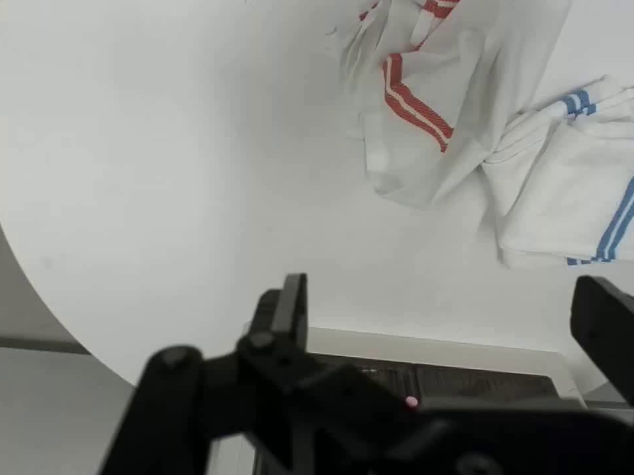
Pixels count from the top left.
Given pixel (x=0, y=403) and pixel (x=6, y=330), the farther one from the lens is pixel (x=6, y=330).
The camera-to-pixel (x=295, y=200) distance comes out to 0.579 meters.
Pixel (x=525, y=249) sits 0.522 meters from the camera.
